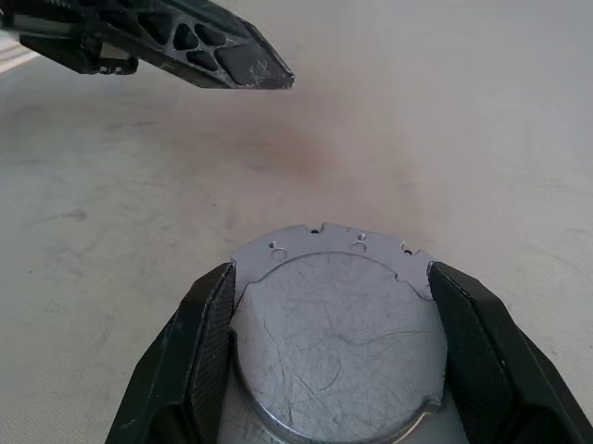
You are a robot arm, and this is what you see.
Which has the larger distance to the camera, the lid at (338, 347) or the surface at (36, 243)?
The surface at (36, 243)
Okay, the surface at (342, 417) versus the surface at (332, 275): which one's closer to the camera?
The surface at (342, 417)
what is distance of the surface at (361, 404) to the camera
0.080 m
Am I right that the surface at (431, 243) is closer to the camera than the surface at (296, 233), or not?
No
